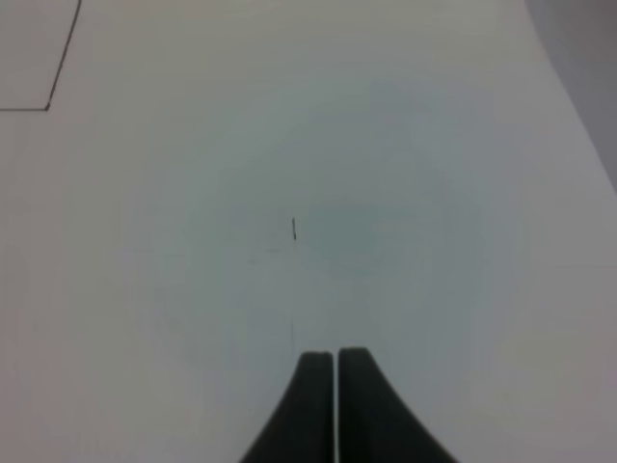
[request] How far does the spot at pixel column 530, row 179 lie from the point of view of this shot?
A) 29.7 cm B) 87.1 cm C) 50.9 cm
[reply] C)
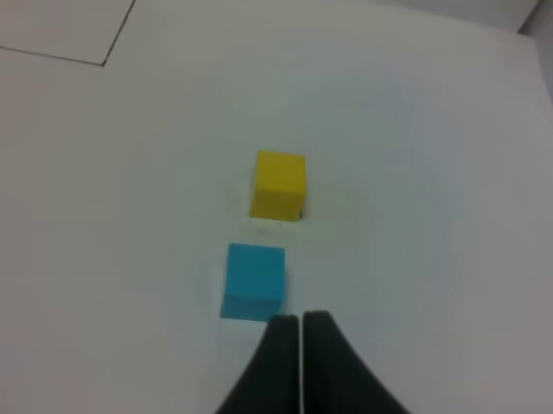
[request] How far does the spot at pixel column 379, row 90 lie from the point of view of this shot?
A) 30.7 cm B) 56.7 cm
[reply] B)
